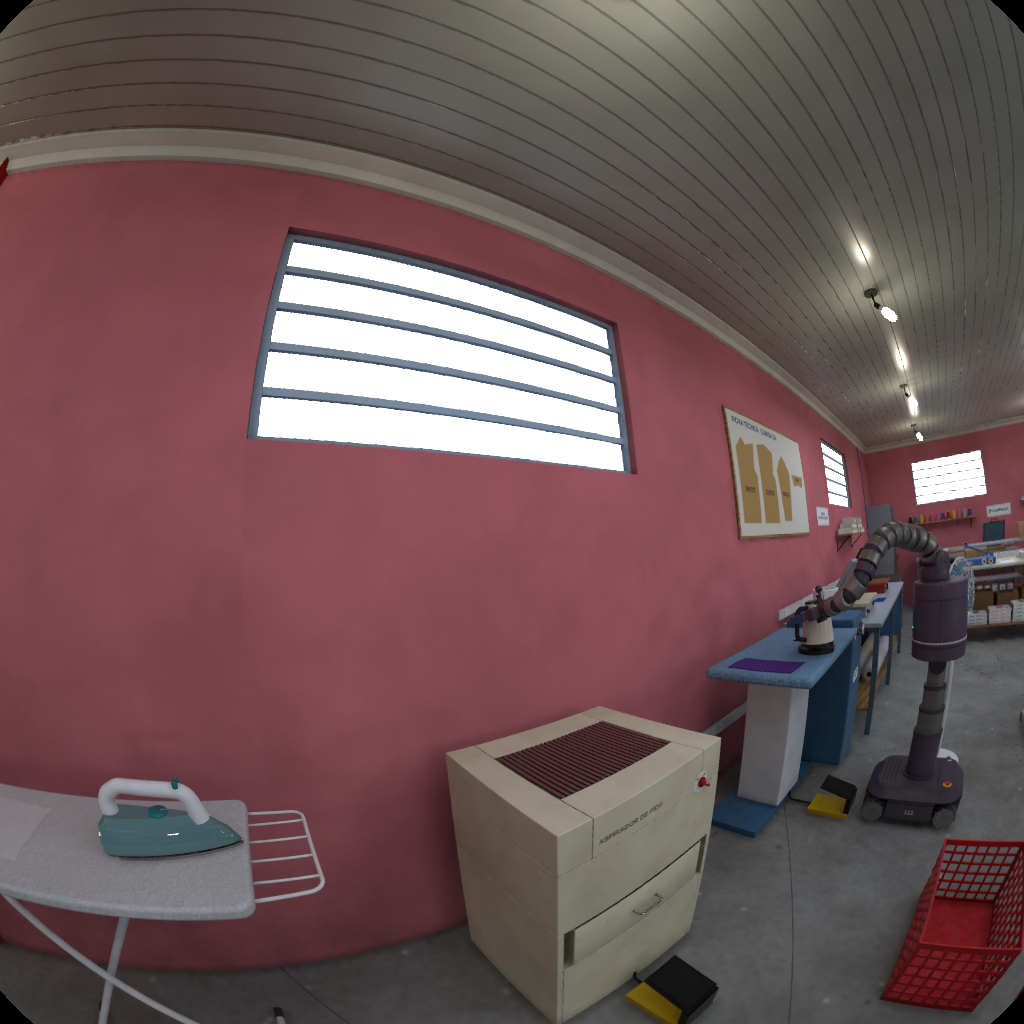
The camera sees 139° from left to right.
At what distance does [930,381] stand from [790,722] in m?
4.21

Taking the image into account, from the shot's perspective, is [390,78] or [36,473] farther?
[390,78]

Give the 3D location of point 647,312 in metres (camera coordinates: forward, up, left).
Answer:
(2.043, 1.084, -0.737)

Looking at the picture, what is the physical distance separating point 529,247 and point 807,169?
1334mm

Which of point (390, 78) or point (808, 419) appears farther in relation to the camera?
point (808, 419)

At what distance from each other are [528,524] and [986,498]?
26.760 ft

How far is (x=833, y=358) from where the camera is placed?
2.75m

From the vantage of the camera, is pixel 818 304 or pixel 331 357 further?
pixel 818 304

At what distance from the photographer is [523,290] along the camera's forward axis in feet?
5.24

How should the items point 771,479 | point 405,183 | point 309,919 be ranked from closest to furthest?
point 309,919
point 405,183
point 771,479

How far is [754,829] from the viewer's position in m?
1.34

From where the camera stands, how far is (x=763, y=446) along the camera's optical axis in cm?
263.7

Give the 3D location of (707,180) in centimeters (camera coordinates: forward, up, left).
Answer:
(126.5, 140.3, -82.8)

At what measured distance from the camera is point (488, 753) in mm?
1043

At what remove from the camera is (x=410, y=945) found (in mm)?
898

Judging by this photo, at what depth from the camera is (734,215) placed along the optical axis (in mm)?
1449

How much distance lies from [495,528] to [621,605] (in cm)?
65.2

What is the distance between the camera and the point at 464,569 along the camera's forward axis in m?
1.27

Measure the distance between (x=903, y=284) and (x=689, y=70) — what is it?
2.09 meters

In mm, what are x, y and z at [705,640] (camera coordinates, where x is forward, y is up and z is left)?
(1961, -664, -1001)

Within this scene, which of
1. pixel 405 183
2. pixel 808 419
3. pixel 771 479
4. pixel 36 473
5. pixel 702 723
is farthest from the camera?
pixel 808 419

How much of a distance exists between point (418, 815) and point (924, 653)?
2.09 meters

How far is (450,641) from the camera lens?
121.6cm
